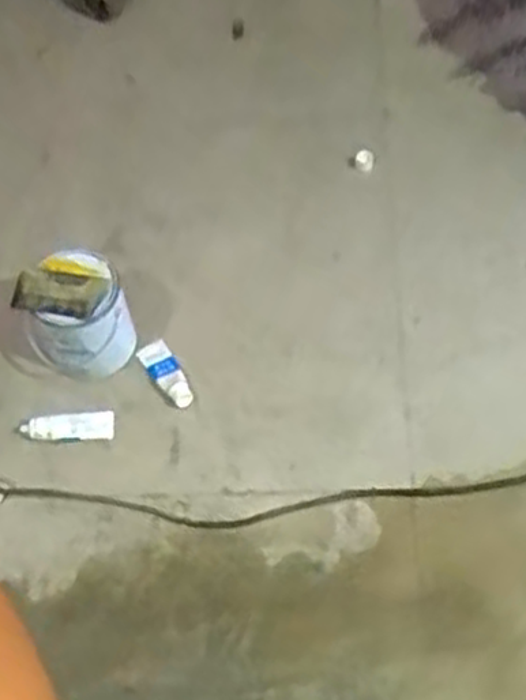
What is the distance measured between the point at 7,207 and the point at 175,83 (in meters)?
0.37

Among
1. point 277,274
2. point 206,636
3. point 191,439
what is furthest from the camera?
point 277,274

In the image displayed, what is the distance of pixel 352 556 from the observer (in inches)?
51.64

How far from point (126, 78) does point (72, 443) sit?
2.287ft

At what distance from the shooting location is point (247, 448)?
55.74 inches

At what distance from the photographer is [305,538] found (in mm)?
1334

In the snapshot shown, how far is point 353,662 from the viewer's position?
1.24 metres

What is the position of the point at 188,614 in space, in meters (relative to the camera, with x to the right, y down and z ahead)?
(-0.103, 0.366, 1.270)

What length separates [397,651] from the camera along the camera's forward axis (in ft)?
4.08

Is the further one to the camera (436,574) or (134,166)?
(134,166)

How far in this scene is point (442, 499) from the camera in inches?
53.25

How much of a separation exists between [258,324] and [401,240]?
290 millimetres

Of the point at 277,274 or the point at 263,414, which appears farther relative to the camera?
the point at 277,274

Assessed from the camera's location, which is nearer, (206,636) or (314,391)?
(206,636)

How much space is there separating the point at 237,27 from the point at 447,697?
1.14 m

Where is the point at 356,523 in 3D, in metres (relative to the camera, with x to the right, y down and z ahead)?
(0.134, 0.247, 1.331)

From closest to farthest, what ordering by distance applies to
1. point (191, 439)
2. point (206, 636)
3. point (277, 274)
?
point (206, 636), point (191, 439), point (277, 274)

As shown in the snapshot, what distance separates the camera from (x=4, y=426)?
1.43m

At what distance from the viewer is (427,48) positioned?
161.6cm

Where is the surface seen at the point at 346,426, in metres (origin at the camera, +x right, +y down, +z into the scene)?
(0.122, 0.113, 1.380)

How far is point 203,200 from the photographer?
1.71 m

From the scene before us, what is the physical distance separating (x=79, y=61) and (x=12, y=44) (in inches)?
6.14

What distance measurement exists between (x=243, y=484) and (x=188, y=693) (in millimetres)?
319
